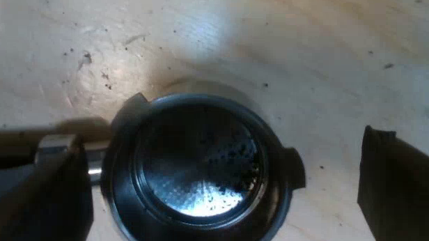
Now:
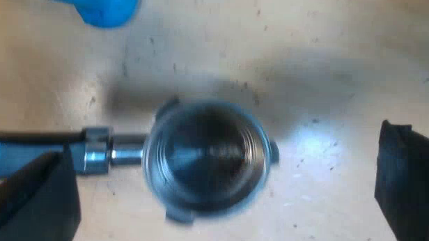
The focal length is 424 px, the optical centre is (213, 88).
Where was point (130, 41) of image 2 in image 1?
out of view
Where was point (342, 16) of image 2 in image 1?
out of view
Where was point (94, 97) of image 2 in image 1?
out of view
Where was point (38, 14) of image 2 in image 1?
out of view
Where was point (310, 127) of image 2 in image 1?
hidden
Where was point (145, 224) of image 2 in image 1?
out of view
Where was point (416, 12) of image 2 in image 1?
out of view
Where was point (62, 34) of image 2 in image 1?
out of view
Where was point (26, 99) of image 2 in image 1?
out of view
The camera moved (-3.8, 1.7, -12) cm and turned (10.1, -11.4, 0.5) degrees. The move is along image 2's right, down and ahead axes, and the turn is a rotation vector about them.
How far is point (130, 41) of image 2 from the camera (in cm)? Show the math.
Match in image 1: out of view, so can't triangulate
Depth ~ 31.4 cm
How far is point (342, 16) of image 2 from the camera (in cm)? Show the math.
Match in image 1: out of view, so can't triangulate
Depth ~ 27.0 cm
